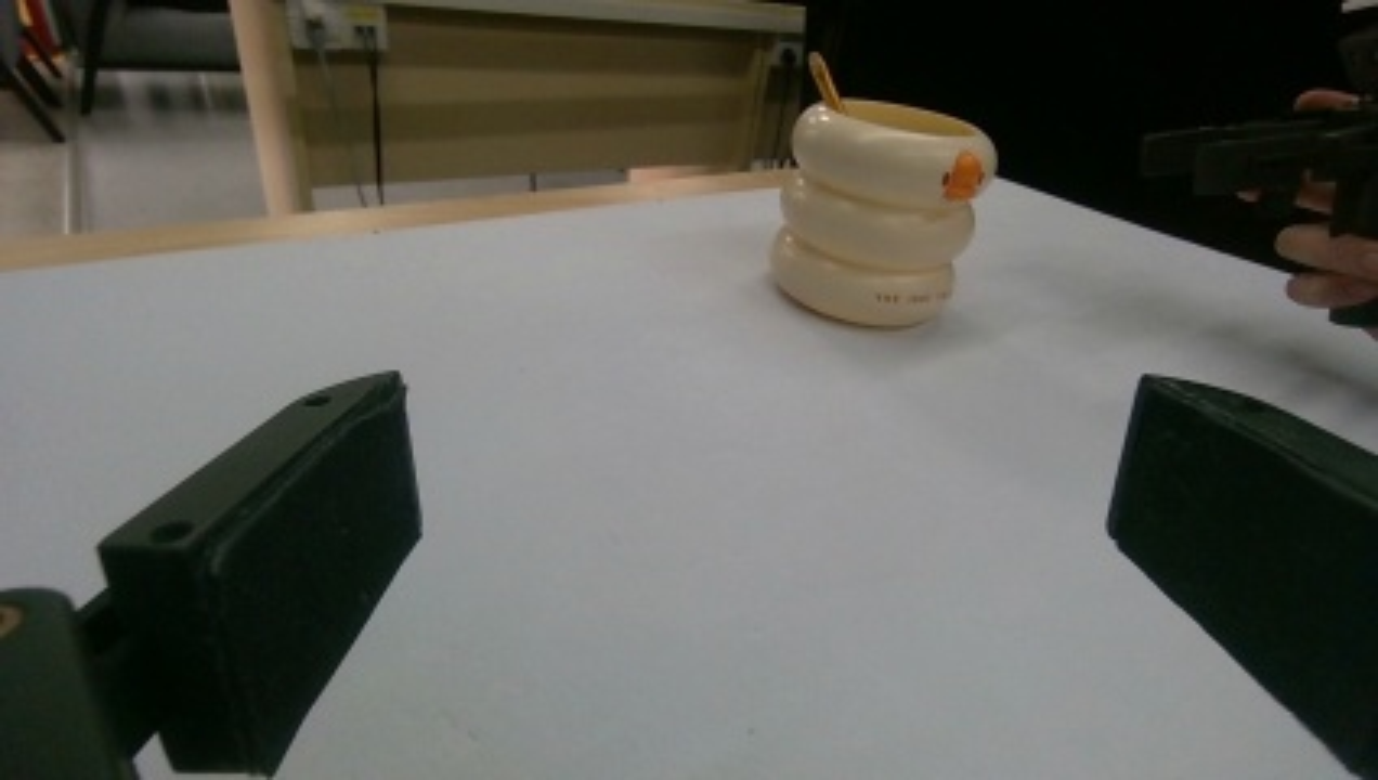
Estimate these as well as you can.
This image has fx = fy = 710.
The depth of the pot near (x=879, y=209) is 34 centimetres.
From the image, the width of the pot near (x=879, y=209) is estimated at 10 centimetres.
